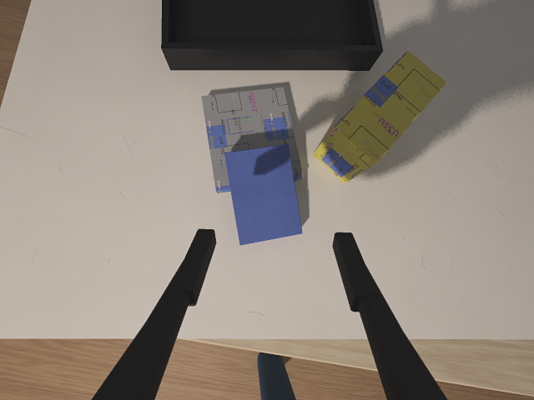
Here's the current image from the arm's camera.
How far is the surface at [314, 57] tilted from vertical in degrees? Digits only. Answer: 0
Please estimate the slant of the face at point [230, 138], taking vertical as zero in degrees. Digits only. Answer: 90
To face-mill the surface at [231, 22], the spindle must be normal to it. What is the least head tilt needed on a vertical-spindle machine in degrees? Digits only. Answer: 0
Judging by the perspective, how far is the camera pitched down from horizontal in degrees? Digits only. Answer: 77
